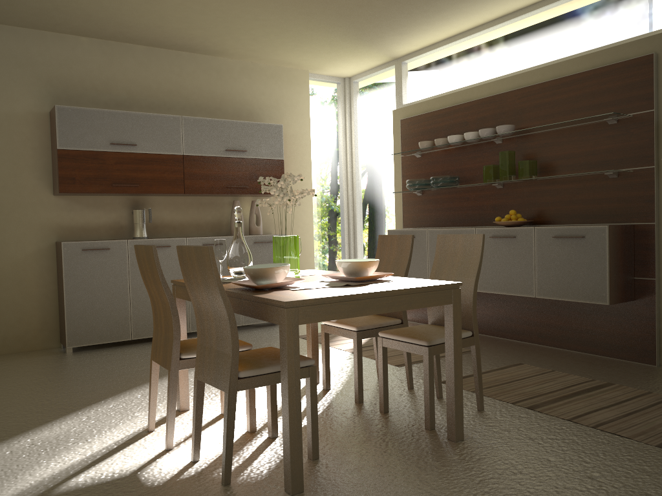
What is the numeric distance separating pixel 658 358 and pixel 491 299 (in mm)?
1544

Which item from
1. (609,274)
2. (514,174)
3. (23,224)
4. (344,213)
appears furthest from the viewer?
(344,213)

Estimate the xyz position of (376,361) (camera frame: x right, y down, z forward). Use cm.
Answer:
(32, 80, 403)

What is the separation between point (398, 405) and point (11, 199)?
4032 mm

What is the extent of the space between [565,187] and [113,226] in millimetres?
4239

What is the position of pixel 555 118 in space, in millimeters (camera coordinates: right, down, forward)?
(1863, -1078, 4767)

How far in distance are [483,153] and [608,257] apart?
1.73m

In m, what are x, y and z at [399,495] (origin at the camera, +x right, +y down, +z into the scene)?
(0.27, 0.99, 2.30)

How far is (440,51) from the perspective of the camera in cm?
604

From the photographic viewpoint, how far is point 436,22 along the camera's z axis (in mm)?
5439

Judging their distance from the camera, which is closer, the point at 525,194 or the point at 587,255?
the point at 587,255

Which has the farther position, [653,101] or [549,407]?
[653,101]

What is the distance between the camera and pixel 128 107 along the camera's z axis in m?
5.80

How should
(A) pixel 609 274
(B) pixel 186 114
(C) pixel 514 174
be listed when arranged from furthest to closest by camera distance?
1. (B) pixel 186 114
2. (C) pixel 514 174
3. (A) pixel 609 274

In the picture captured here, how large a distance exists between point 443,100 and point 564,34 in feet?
4.44

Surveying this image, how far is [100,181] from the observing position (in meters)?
5.34

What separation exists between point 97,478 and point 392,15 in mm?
4430

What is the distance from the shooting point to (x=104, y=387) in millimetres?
4021

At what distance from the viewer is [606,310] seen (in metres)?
4.46

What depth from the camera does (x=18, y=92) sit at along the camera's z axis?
5.26m

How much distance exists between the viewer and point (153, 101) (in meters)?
5.94

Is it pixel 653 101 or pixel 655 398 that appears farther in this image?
pixel 653 101

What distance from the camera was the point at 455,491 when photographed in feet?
7.59
